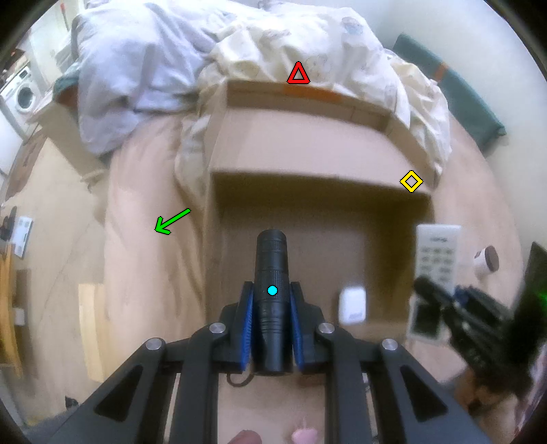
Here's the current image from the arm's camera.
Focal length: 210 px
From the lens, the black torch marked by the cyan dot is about 4.1 in away.
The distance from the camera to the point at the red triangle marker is 11.3 in.
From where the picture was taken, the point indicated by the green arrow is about 11.3 in away.
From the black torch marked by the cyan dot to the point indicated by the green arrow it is 10.0 in.
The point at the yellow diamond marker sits 9.0 in from the camera.
